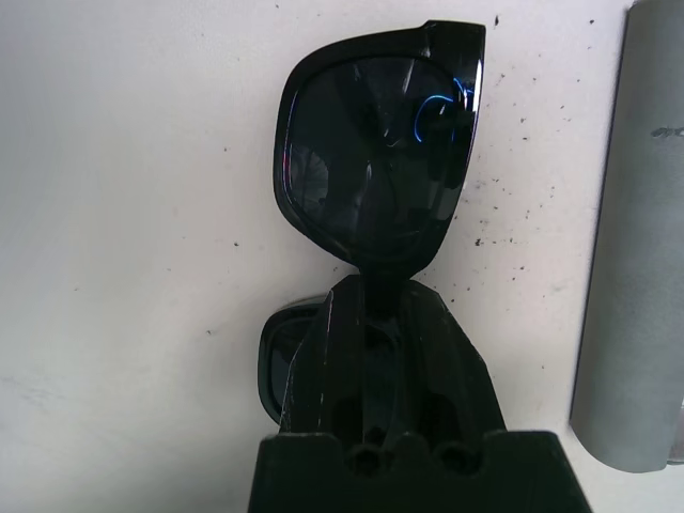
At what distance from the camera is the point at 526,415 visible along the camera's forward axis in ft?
0.569

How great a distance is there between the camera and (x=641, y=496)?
7.83 inches

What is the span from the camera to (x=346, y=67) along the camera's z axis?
11.0 centimetres

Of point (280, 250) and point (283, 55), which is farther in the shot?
point (280, 250)

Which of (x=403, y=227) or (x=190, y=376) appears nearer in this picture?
(x=403, y=227)

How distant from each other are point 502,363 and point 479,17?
0.120 metres

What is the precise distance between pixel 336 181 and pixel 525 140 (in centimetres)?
6.2

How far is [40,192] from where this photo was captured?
0.396ft

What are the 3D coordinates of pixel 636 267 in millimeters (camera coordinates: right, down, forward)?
(95, 5, 133)

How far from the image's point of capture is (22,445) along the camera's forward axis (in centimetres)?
15.3

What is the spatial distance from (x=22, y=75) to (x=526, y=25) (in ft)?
0.447

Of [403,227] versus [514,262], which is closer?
[403,227]

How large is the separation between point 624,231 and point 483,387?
3.34 inches

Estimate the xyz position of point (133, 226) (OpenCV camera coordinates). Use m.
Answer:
(-0.062, -0.008, 0.128)

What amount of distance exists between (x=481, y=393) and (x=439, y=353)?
0.043 feet

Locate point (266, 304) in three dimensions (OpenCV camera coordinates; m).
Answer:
(-0.023, 0.017, 0.142)

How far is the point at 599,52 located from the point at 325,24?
0.266 feet

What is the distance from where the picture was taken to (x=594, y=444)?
0.162 m

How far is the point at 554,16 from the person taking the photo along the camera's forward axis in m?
0.119

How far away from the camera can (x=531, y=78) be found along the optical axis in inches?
4.90

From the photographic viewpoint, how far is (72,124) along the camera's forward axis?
115mm
